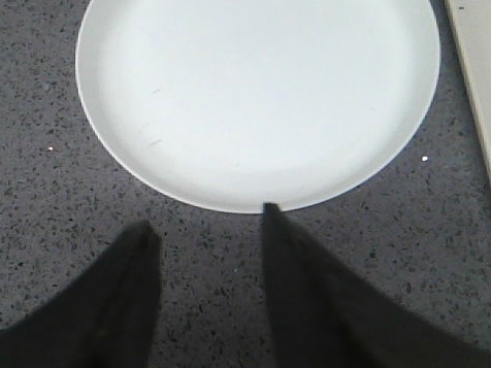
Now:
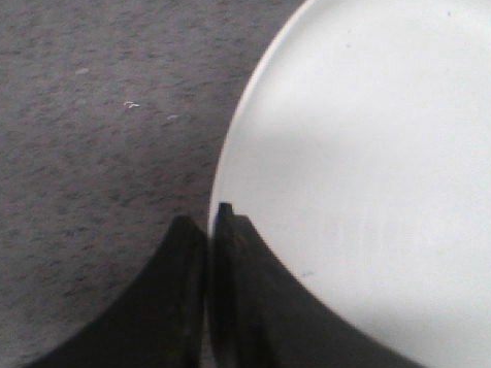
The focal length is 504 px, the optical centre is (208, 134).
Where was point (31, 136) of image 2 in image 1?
[0, 23]
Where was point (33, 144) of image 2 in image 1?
[2, 28]
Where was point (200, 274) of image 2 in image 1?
on the gripper
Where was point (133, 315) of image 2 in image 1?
on the gripper
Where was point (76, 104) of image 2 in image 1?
out of view
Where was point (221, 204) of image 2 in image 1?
on the gripper
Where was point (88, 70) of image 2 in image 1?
out of view
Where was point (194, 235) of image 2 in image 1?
on the gripper
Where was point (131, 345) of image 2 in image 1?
on the gripper
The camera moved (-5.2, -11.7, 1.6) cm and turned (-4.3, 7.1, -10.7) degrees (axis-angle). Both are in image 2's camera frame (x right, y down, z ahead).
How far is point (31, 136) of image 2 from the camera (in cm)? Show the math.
Same point in image 1: (0, 23)
Lens distortion: small
With the camera's turn undone = (0, 23) rotated by (4.3, -7.1, 10.7) degrees = (-52, -72)
Parallax in y = -72 − 136 = -208 px
Pixels from centre = -72 − 134 = -206 px
Depth = (focal length × move down − pixels from centre × move ahead) ÷ parallax = (504 × (-11.7) − (-206) × 1.6) ÷ (-208) = (-5896.8 − (-329.6)) ÷ (-208) = -5567.2 ÷ (-208) = 26.8 cm
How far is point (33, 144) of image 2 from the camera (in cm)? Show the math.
Same point in image 1: (2, 28)
Lens distortion: small
With the camera's turn undone = (2, 28) rotated by (4.3, -7.1, 10.7) degrees = (-51, -66)
Parallax in y = -66 − 144 = -210 px
Pixels from centre = -66 − 134 = -200 px
Depth = (focal length × move down − pixels from centre × move ahead) ÷ parallax = (504 × (-11.7) − (-200) × 1.6) ÷ (-210) = (-5896.8 − (-320)) ÷ (-210) = -5576.8 ÷ (-210) = 26.6 cm
